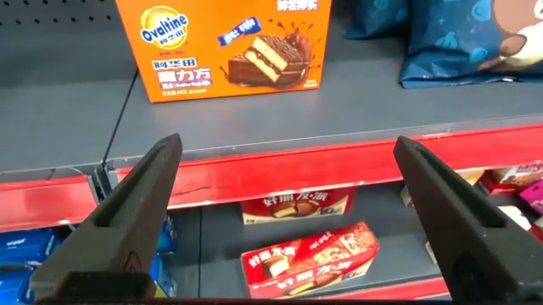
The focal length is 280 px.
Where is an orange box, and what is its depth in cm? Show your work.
Location: (226, 47)
Edges: (132, 51), (325, 51)
Size in pixels = 325 - 132 = 193 px
Actual size ≈ 18.4 cm
Distance = focal length · actual size / size in pixels = 280 · 18.4 / 193 = 26.7 cm
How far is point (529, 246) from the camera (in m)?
0.070
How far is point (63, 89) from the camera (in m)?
0.307
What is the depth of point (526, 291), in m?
0.062
